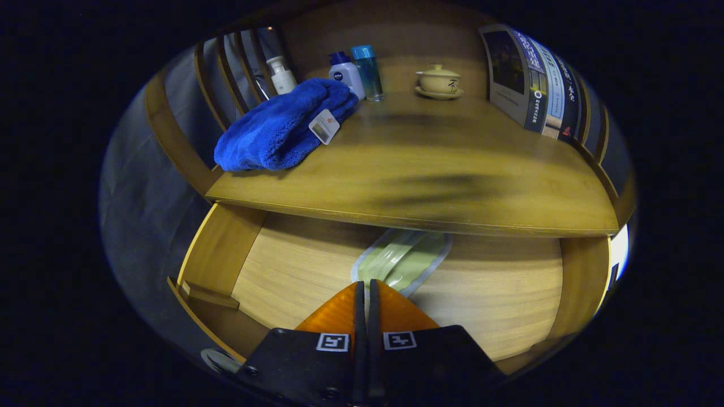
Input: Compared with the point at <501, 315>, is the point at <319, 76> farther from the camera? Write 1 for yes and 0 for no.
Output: 1
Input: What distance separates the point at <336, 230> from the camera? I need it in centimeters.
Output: 25.8 cm
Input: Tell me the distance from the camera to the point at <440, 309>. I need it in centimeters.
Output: 16.6 cm
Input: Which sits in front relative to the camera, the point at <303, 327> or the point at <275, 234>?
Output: The point at <303, 327>
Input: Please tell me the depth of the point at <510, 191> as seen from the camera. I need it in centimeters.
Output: 10.4 cm
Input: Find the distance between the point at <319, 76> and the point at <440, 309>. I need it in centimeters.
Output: 55.7 cm
